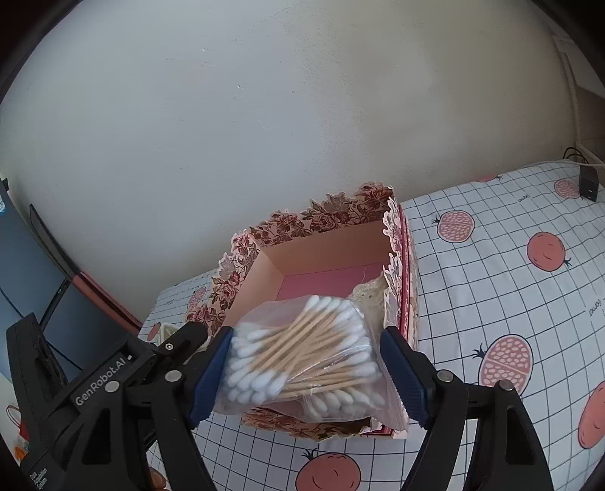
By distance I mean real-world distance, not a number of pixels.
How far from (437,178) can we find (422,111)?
5.44 inches

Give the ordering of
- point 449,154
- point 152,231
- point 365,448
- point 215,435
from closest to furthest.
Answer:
point 365,448, point 215,435, point 449,154, point 152,231

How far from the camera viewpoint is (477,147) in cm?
31.9

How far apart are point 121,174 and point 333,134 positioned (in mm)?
600

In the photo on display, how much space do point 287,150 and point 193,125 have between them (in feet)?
0.720

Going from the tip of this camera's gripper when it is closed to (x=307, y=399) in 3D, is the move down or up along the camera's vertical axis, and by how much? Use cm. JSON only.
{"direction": "down", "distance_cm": 3.2}

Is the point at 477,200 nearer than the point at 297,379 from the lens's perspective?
No

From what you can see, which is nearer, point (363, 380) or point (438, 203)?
point (363, 380)

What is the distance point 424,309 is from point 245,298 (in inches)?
9.02

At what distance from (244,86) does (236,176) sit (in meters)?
0.195

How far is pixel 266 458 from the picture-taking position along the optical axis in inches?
7.00

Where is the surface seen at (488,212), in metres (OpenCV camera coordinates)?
(0.258, -0.070, 0.247)

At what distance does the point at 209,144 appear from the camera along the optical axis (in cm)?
40.9

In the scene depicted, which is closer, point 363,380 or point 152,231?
point 363,380

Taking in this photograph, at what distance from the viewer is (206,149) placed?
1.376 feet

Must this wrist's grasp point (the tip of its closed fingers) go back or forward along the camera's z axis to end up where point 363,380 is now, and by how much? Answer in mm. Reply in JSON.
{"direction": "back", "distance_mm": 28}

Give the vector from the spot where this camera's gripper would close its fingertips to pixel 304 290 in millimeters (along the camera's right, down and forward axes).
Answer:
(-5, 5, 212)

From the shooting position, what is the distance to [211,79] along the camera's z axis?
309 millimetres

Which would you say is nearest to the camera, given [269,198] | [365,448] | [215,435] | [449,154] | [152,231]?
[365,448]

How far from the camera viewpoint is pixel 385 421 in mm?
99

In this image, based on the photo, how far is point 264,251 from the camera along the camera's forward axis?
359mm

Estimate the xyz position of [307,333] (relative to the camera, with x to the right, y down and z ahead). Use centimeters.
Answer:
(0.1, 3.5, 11.1)

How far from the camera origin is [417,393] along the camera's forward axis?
6.6cm

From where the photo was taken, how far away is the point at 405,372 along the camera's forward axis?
77mm

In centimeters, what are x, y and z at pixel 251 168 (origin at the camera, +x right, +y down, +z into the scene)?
(-11.4, -19.3, 43.5)

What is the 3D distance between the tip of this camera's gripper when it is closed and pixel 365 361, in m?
0.039

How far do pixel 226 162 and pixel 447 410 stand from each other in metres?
0.508
